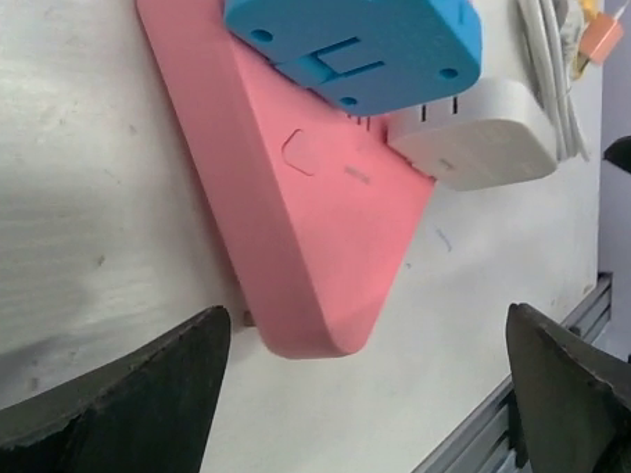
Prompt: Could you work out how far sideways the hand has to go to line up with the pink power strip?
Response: Left by 1.7 centimetres.

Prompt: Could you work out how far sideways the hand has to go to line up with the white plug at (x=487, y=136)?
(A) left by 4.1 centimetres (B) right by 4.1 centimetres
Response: B

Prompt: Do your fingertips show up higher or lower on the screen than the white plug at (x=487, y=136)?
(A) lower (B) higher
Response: A

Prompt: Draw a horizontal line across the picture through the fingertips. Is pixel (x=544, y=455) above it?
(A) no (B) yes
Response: A

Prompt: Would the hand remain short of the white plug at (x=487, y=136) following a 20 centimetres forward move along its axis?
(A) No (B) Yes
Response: A

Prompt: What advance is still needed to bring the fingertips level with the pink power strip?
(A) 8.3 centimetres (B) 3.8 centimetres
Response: B

